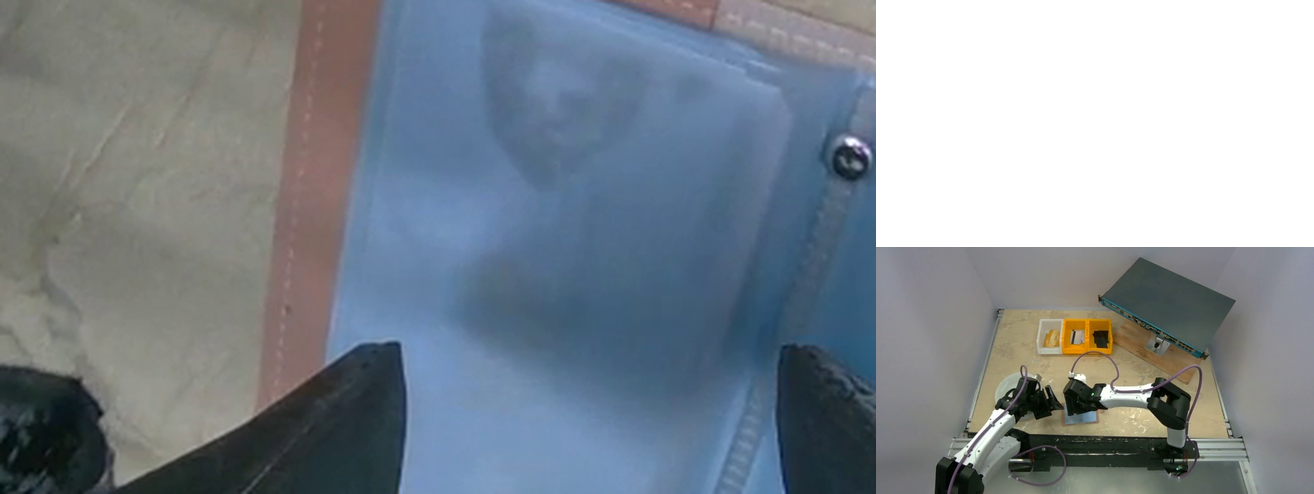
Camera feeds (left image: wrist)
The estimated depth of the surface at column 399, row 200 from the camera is 17.3cm.
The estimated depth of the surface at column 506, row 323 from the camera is 17.2cm.
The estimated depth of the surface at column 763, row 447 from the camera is 15.9cm.
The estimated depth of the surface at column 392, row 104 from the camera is 16.5cm.
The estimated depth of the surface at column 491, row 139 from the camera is 16.0cm.
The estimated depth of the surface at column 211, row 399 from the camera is 21.3cm.
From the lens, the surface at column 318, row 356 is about 19.6cm away.
